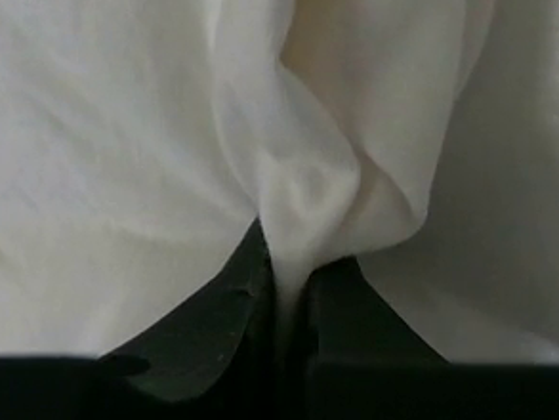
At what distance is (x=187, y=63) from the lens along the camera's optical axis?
13.3cm

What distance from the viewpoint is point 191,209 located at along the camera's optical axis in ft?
0.481

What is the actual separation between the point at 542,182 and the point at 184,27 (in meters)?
0.068

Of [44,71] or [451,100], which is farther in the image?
[44,71]

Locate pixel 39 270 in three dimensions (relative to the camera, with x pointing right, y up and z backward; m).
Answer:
(-0.056, -0.013, -0.180)

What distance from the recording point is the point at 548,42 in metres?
0.115

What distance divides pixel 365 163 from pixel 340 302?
0.028 meters

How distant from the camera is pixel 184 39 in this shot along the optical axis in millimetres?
132

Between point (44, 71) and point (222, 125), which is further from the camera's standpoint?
point (44, 71)

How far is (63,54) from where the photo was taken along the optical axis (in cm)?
15.0

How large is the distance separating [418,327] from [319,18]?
0.069 m

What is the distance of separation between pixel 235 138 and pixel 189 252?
35 millimetres

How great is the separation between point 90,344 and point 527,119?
0.355 ft

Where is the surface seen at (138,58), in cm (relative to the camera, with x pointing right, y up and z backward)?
(-2.6, 2.8, -13.8)

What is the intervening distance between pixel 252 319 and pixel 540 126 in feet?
0.198

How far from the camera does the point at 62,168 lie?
0.164m

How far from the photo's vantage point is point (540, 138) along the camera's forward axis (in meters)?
0.121

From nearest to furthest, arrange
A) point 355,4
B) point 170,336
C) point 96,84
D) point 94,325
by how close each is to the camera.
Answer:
1. point 170,336
2. point 355,4
3. point 96,84
4. point 94,325

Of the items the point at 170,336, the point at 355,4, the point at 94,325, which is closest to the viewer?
the point at 170,336

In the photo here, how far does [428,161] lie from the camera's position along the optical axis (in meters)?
0.120

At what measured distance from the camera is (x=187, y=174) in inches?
5.63

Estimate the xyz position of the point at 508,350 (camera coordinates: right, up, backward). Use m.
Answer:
(0.043, -0.026, -0.140)
